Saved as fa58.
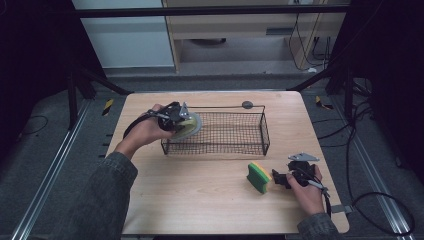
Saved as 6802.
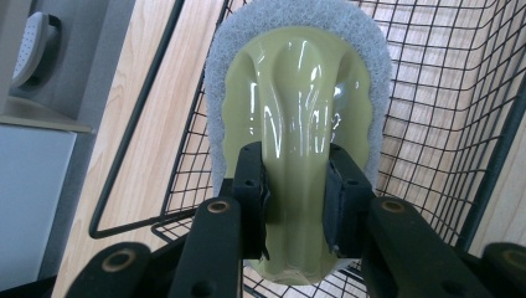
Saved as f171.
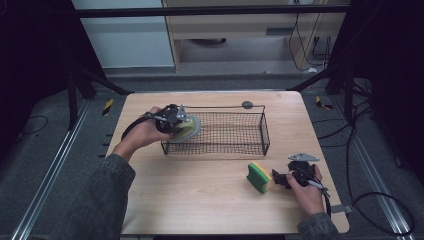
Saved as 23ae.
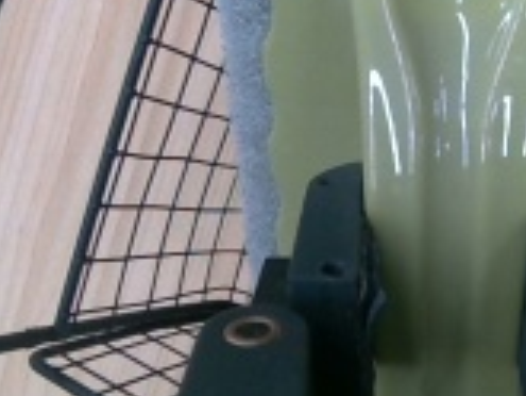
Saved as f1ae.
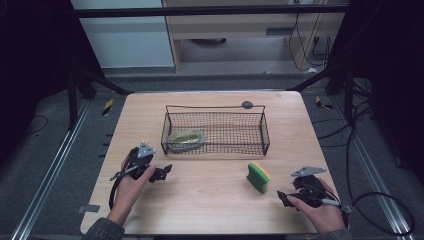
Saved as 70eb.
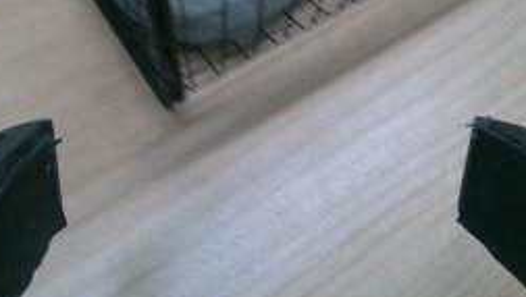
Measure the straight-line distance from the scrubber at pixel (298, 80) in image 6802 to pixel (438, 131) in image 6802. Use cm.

About 13.5 cm

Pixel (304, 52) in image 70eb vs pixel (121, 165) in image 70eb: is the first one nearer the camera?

No

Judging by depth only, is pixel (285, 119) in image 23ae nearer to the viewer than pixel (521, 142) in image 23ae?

No

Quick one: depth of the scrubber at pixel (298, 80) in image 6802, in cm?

About 8.8 cm

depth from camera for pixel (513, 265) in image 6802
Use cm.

About 5.6 cm

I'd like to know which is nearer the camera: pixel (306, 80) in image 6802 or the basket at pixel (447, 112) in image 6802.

Pixel (306, 80) in image 6802

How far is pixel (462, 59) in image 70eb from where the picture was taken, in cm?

About 18.4 cm

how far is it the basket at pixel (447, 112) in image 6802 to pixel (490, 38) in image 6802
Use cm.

About 4.7 cm

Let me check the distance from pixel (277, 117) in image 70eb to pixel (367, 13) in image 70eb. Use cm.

About 6.4 cm

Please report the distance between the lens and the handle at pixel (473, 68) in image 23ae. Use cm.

About 8.3 cm

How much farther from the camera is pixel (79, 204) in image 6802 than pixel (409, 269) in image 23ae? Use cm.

22.9 cm

